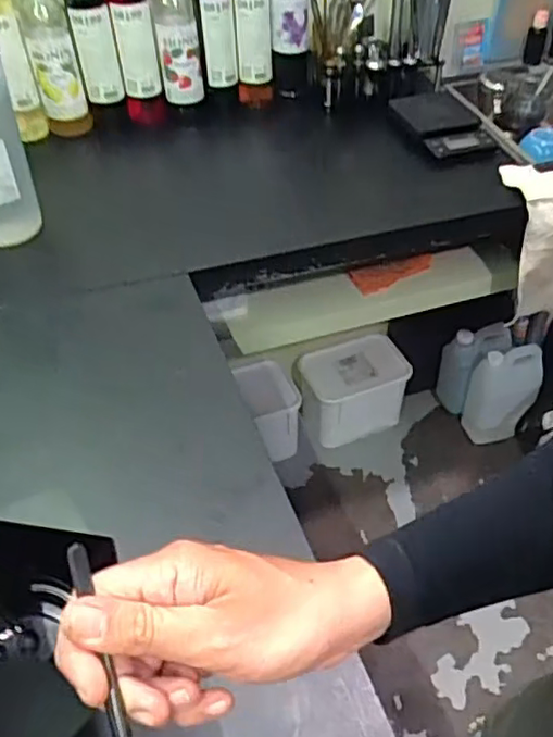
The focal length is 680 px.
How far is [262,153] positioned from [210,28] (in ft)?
0.67

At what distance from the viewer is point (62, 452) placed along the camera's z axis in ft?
2.29

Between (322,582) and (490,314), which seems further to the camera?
(490,314)

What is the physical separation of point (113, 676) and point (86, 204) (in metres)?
0.99

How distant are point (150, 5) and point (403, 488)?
122.3cm

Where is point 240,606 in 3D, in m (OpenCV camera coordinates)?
(-0.015, 0.102, 0.288)

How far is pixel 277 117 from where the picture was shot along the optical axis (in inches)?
49.75

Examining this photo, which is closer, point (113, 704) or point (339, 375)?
point (113, 704)

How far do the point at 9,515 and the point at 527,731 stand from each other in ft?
1.66

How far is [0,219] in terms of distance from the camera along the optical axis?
3.183 feet

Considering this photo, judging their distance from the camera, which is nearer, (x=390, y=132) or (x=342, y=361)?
(x=390, y=132)

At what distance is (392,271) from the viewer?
4.117ft

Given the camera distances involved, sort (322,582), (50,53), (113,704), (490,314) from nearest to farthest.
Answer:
(113,704)
(322,582)
(50,53)
(490,314)

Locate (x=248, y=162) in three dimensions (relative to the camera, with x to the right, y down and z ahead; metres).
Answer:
(-0.043, -0.333, 1.158)

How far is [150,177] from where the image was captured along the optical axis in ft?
3.76

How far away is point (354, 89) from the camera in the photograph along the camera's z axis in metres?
1.28

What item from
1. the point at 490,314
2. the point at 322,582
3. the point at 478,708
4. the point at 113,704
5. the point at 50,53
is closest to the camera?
the point at 113,704

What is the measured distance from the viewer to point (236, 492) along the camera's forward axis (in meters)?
0.70

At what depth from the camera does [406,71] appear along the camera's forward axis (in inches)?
49.73

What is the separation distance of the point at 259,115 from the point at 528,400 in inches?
40.38

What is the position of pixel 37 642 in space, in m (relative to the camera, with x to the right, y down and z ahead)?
(-0.166, 0.192, 0.477)

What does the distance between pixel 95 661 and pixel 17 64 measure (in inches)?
42.48

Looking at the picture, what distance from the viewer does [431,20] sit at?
1.38 meters
